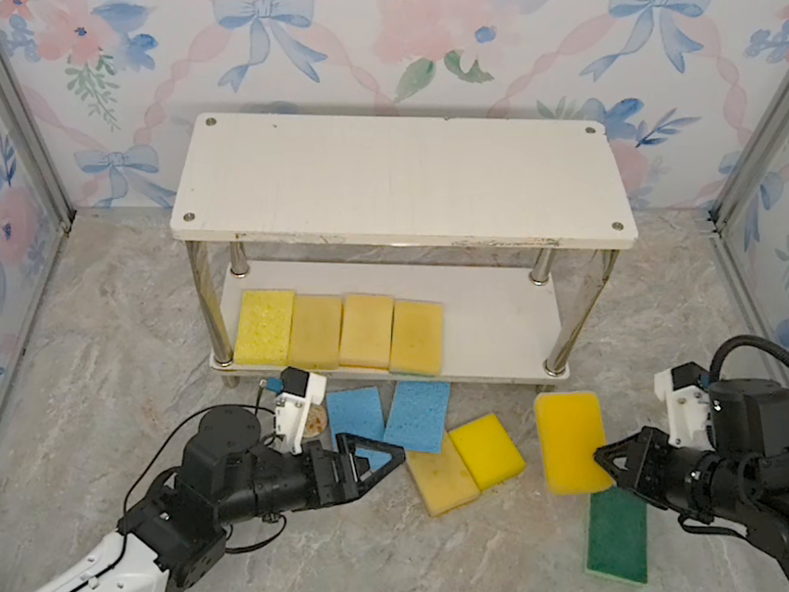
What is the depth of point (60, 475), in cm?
92.6
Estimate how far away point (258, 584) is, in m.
0.838
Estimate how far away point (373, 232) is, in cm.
73.1
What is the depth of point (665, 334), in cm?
107.5
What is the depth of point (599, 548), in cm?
84.9
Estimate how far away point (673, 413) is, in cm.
69.4
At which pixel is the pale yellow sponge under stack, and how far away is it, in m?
(445, 482), 0.901 m
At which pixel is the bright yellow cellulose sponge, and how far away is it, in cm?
(265, 324), 98.6 cm
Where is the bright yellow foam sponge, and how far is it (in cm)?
(485, 446), 93.3 cm
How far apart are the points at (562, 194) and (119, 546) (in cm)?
57.0
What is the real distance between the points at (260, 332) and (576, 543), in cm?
49.7
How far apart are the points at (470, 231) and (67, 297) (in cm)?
70.4
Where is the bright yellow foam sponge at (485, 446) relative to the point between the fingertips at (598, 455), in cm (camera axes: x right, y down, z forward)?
-9.5, 2.8, 16.5
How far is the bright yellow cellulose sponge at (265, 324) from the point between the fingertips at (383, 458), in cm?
30.8
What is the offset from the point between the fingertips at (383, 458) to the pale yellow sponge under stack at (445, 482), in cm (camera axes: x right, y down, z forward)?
8.7, 6.7, 14.3
